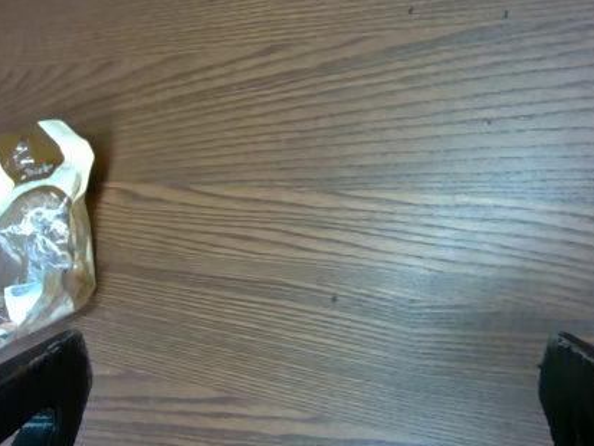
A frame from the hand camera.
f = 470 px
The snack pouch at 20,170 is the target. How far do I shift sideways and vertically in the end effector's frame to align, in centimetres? Left 27.2 centimetres; down 9.5 centimetres.
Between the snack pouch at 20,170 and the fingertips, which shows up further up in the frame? The snack pouch at 20,170.
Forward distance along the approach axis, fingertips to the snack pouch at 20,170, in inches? 12.7 inches.
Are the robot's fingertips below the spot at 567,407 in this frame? No.
